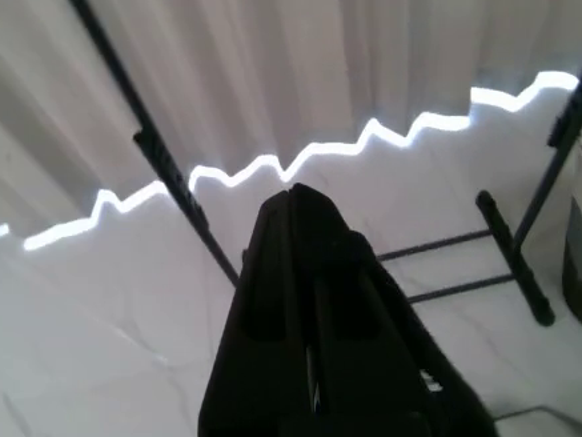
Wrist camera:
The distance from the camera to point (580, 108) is 775 millimeters.
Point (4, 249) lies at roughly 1441 millimeters from the camera.
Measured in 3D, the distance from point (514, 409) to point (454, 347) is 178 millimeters.
